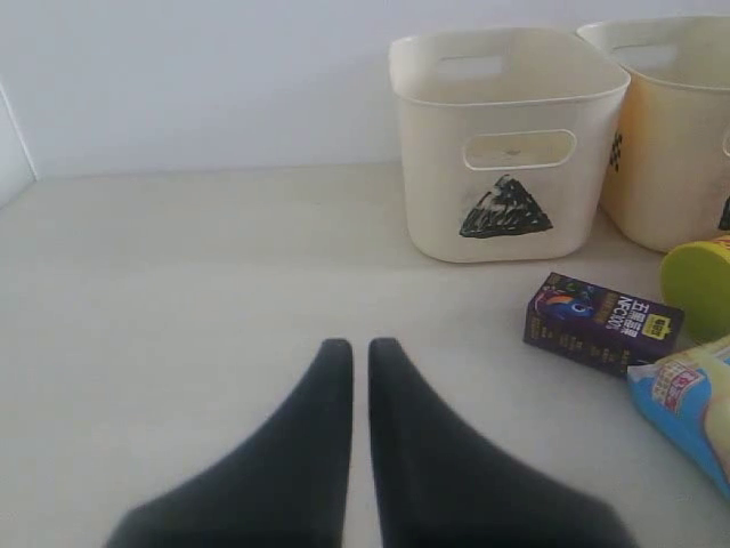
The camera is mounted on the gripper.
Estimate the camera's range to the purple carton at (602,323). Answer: 0.360m.
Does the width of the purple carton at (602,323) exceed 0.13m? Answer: No.
